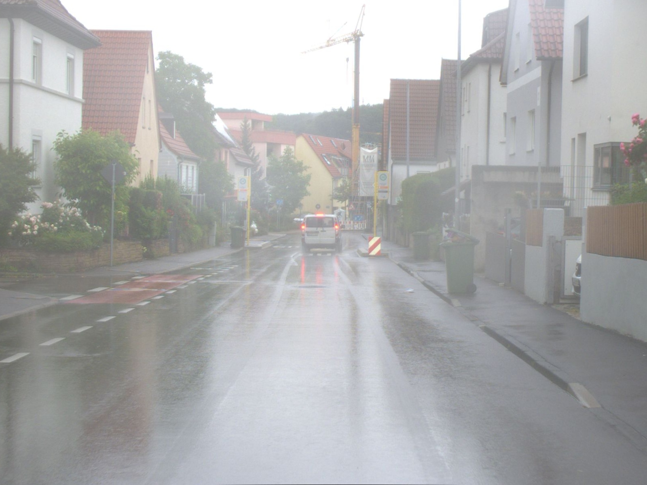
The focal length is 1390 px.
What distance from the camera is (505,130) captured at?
188 feet

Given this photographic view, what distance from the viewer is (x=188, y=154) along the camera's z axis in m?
74.1

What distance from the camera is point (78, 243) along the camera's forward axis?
36.2 m

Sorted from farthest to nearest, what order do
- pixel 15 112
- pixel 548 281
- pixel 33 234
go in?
pixel 15 112, pixel 33 234, pixel 548 281

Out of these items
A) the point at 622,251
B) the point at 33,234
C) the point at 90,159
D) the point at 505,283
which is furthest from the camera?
the point at 90,159

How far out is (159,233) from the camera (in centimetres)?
5102

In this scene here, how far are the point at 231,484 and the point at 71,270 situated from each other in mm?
28947

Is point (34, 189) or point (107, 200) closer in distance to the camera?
point (34, 189)

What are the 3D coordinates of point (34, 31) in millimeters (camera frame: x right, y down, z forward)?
(-8018, -5827, 38462)

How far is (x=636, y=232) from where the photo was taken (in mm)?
17197

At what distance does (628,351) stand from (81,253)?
23.0m

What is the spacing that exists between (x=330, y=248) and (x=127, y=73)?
13155 mm

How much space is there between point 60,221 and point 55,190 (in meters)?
4.32

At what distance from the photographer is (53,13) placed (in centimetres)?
3838

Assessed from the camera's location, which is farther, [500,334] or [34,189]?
[34,189]

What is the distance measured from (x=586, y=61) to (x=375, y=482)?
26274mm

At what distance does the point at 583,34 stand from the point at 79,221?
46.6 ft

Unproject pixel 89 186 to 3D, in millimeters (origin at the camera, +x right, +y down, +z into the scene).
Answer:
(-7072, -1668, 41999)

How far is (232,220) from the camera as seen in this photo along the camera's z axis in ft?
231

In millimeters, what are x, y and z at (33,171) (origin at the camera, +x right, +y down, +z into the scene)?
(-7718, -1882, 36939)

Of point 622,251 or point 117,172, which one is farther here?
point 117,172

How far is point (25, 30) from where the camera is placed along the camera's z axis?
38.4 metres

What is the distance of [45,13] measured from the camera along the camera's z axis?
38025 mm
